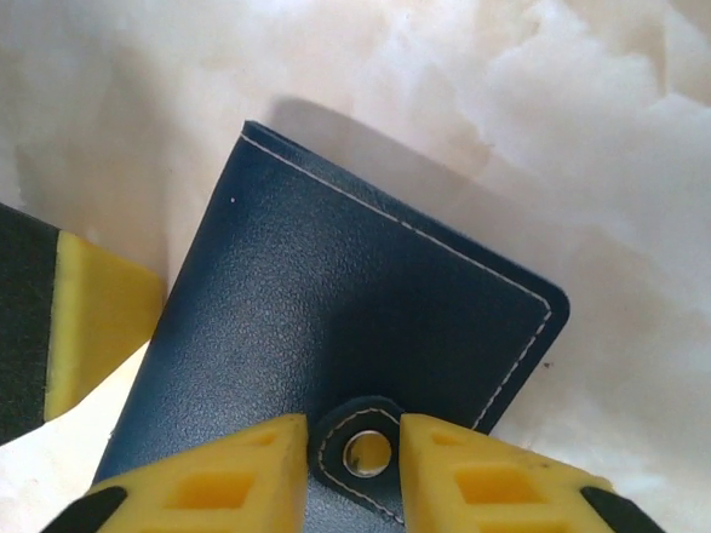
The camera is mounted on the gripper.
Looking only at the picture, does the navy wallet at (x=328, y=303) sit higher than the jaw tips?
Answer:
Yes.
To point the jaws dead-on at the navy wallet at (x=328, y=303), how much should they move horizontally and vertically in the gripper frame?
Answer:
Left 5 millimeters, then up 21 millimeters.
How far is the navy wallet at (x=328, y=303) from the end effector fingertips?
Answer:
Approximately 27 millimeters.
